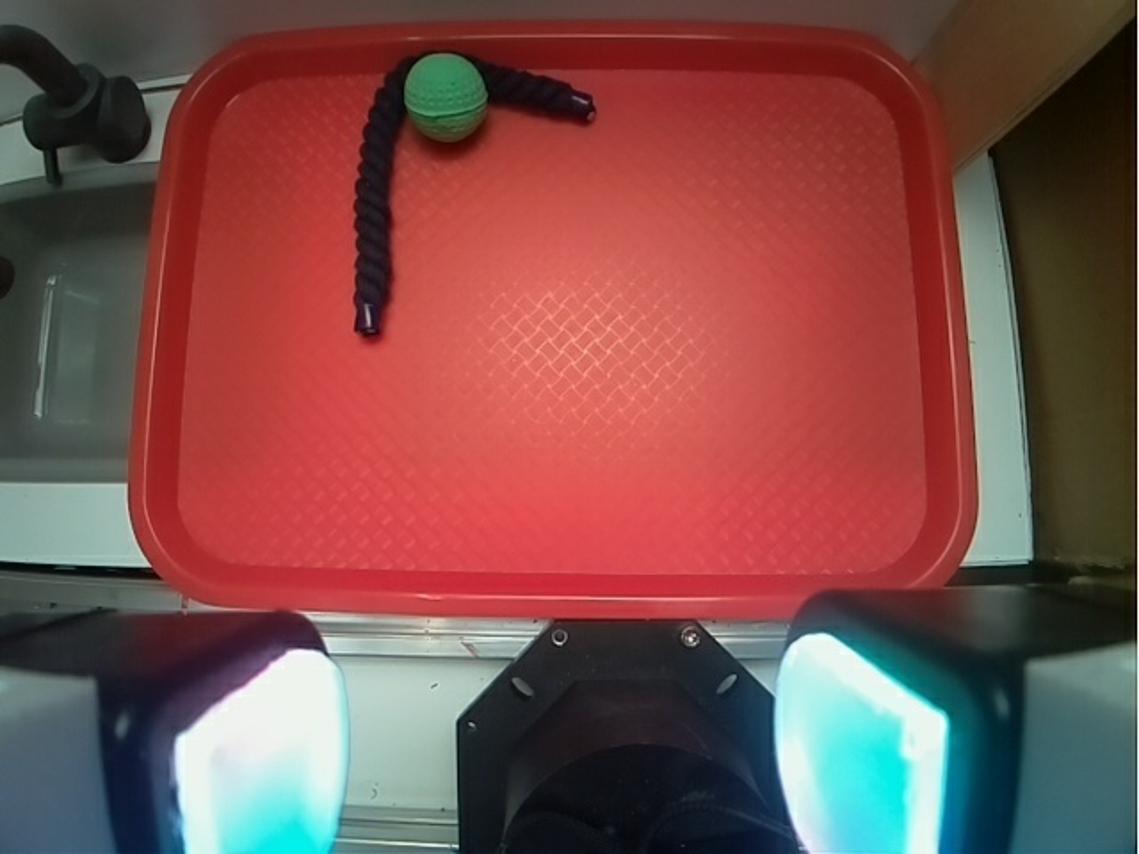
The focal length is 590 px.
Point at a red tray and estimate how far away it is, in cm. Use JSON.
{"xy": [570, 577], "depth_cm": 29.1}
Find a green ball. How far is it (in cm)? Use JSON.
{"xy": [445, 95], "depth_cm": 30.0}
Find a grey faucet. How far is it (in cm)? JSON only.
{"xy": [73, 107], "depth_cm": 29.3}
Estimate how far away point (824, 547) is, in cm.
29.5
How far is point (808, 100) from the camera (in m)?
0.32
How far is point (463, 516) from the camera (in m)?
0.30
